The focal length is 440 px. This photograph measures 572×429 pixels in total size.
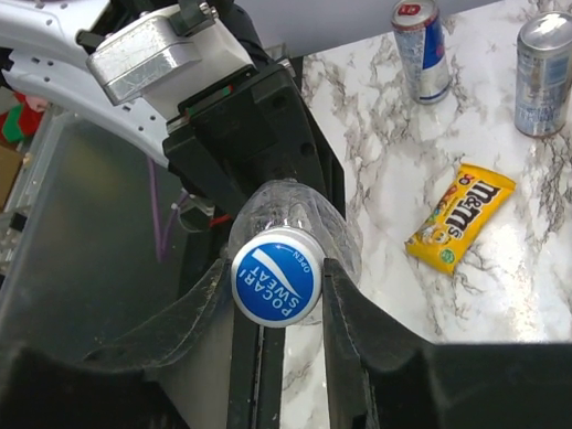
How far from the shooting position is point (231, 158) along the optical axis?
269 mm

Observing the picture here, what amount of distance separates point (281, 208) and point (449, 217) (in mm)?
338

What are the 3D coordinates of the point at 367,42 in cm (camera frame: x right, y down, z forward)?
(12.6, -26.8, 66.7)

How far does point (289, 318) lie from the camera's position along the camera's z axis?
135 millimetres

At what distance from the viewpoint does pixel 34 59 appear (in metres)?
0.451

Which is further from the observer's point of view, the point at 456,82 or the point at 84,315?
the point at 84,315

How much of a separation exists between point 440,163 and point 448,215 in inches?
3.41

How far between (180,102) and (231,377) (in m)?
0.186

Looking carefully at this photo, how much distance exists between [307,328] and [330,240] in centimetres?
34.4

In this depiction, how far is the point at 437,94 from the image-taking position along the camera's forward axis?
551 mm

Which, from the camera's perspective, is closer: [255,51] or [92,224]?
[255,51]

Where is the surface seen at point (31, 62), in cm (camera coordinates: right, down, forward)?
(-26.4, -15.8, 45.1)

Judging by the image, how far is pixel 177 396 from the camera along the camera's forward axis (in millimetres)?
48

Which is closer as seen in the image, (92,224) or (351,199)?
(351,199)

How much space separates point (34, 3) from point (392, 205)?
1.342ft

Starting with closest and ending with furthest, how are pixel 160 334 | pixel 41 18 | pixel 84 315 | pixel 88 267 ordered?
1. pixel 160 334
2. pixel 41 18
3. pixel 84 315
4. pixel 88 267

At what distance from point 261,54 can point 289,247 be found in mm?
193

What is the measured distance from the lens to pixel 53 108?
3.222 feet

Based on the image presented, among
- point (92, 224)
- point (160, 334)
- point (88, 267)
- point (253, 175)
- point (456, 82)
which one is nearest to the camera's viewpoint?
point (160, 334)

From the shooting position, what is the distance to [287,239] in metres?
0.134

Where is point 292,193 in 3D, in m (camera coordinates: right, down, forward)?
(0.003, -0.009, 0.192)

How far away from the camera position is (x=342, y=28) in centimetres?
70.0

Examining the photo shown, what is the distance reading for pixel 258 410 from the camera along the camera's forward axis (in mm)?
476
